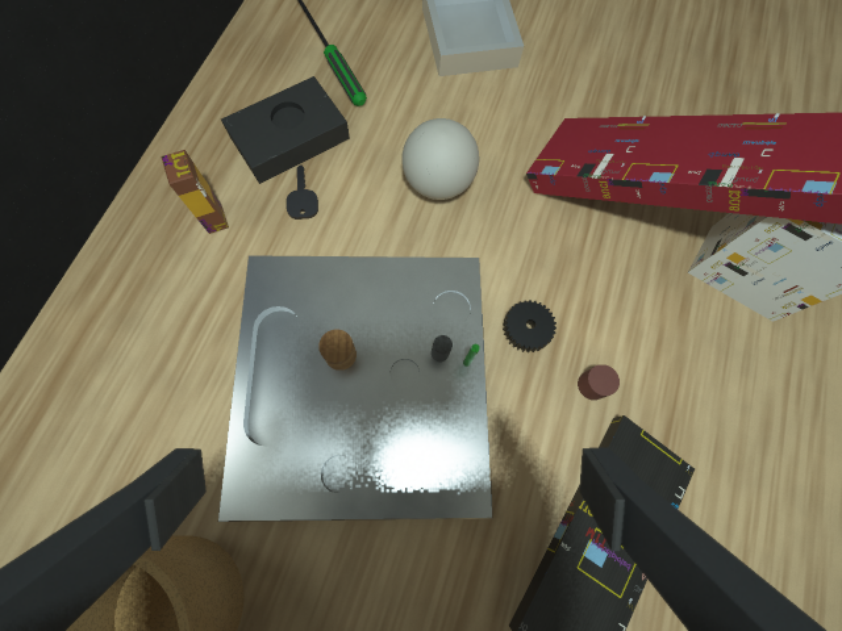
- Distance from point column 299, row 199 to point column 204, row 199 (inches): 2.8
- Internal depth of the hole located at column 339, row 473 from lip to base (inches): 0.3
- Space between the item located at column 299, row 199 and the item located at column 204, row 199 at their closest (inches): 1.7
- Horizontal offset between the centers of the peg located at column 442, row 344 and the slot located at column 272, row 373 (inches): 4.4
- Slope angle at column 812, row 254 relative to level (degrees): 90
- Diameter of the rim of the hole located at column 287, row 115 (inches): 1.0
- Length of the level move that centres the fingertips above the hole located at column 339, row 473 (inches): 1.4
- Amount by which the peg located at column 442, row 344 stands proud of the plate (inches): 0.9
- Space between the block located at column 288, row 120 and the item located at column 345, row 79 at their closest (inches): 0.7
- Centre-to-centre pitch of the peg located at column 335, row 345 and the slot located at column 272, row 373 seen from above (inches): 1.8
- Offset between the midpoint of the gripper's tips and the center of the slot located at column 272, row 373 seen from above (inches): 4.1
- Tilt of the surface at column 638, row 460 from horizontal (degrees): 16
